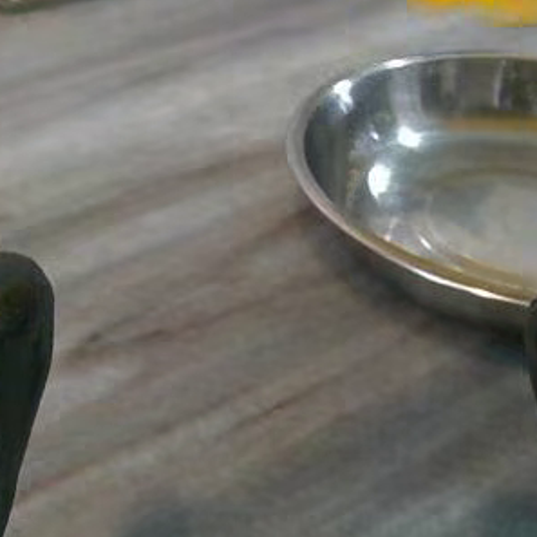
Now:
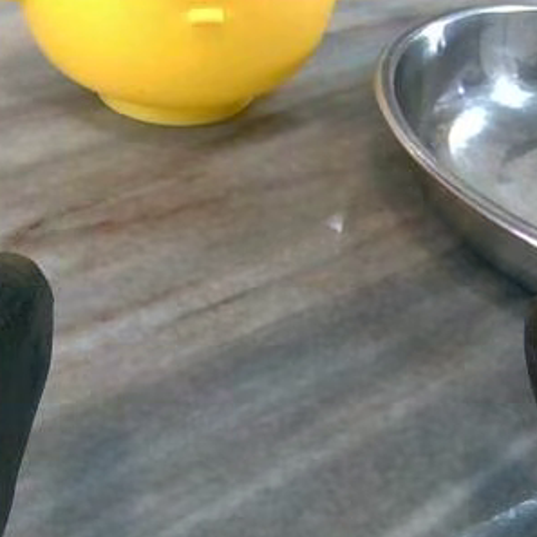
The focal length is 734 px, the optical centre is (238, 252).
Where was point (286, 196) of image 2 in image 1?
[330, 292]
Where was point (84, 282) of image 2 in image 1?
[142, 395]
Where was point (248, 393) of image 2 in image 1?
[307, 501]
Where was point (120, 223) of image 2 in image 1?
[173, 331]
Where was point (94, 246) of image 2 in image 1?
[151, 357]
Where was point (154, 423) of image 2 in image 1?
out of view
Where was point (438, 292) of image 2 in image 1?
[486, 383]
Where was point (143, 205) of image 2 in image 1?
[194, 311]
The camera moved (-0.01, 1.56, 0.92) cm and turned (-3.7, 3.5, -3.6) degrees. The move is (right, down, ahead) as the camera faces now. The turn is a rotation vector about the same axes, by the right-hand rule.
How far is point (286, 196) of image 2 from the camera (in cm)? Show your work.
Match in image 1: (330, 292)
Lens distortion: small
Corrected for the turn = (330, 292) rotated by (3.7, -3.5, 3.6) degrees = (283, 249)
Disparity in y = 249 - 196 = 53 px
Pixels from centre = 249 - 252 = -3 px
Depth = (focal length * move down - pixels from centre * move ahead) / disparity = (734 * 1.56 - (-3) * 0.92) / 53 = (1145.04 - (-2.76)) / 53 = 1147.8 / 53 = 21.7 cm
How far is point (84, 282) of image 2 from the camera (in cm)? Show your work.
Match in image 1: (142, 395)
Lens distortion: small
Corrected for the turn = (142, 395) rotated by (3.7, -3.5, 3.6) degrees = (90, 340)
Disparity in y = 340 - 282 = 58 px
Pixels from centre = 340 - 252 = 88 px
Depth = (focal length * move down - pixels from centre * move ahead) / disparity = (734 * 1.56 - 88 * 0.92) / 58 = (1145.04 - 80.96) / 58 = 1064.08 / 58 = 18.3 cm
